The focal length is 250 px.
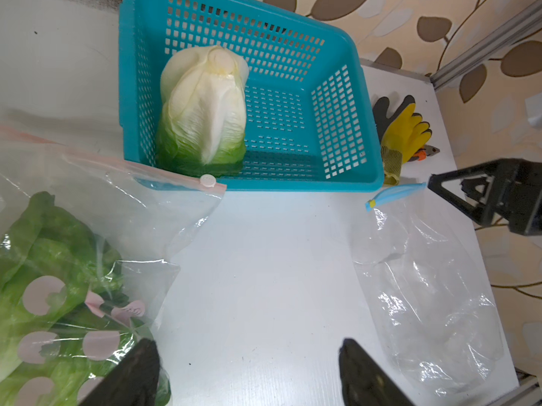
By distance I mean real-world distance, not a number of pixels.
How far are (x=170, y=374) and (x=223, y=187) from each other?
0.226 m

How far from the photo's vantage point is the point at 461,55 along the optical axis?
717 millimetres

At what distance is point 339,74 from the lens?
17.63 inches

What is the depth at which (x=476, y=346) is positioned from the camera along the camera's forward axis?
550mm

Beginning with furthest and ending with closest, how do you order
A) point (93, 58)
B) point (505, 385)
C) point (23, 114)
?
point (505, 385) > point (93, 58) > point (23, 114)

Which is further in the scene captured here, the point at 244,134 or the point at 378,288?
the point at 378,288

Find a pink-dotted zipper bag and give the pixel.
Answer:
[138,219]

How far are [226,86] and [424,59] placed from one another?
2.240 feet

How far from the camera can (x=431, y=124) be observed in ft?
2.251

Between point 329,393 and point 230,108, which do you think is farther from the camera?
point 329,393

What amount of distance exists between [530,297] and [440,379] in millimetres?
338

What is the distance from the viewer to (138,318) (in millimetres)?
214

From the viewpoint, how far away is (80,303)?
0.602ft

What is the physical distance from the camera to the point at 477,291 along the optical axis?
596 mm

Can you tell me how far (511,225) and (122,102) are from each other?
0.429m

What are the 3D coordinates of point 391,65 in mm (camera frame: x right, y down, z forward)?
(310, -337, 699)

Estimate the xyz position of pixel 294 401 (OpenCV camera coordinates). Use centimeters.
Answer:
(3.2, 26.1, 35.3)

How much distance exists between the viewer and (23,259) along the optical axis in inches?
6.84
